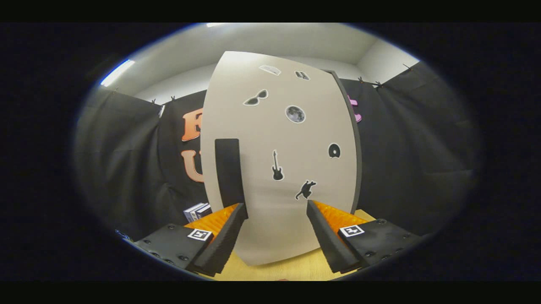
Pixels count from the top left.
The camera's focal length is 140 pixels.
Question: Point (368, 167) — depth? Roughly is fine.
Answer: The depth is 81 centimeters.

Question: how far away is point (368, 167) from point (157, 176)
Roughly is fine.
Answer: The distance is about 167 centimeters.

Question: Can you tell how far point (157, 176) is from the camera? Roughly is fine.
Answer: About 87 centimeters.

